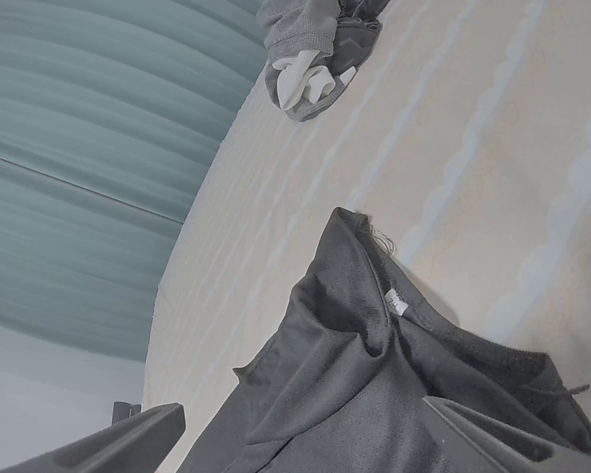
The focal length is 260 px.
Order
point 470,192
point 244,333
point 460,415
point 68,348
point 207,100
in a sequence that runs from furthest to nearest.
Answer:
1. point 68,348
2. point 207,100
3. point 244,333
4. point 470,192
5. point 460,415

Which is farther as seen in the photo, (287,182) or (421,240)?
(287,182)

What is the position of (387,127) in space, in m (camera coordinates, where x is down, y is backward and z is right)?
(-0.104, -0.230, 0.085)

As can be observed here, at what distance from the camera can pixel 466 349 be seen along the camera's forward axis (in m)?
0.10

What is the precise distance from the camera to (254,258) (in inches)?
14.33

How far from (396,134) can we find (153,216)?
1.72 m

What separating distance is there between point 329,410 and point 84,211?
1928 millimetres

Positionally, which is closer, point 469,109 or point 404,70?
point 469,109

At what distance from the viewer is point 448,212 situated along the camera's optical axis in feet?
0.49

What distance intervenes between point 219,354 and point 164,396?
1.297ft

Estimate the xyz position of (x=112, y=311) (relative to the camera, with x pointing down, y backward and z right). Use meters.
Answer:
(0.576, -1.804, -1.528)

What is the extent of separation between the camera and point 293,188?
0.34 metres

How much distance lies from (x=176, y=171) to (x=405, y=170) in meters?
1.60

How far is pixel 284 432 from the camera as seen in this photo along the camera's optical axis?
0.521ft

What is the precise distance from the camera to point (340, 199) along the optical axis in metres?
0.25

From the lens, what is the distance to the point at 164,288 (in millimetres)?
1208

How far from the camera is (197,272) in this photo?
2.134 feet

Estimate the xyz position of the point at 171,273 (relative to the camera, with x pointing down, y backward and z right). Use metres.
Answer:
(0.163, -1.153, -0.592)

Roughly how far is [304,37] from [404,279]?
0.32 meters

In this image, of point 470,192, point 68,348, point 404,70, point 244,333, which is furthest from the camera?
point 68,348

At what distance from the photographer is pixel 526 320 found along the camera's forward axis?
9.1cm

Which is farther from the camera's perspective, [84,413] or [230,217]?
[84,413]

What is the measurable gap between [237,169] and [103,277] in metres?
1.69
